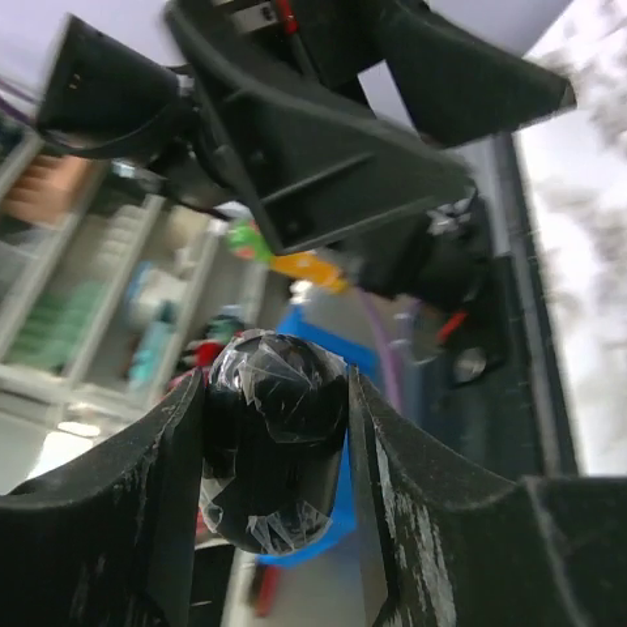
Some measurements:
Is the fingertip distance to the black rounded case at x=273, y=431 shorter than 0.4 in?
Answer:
No
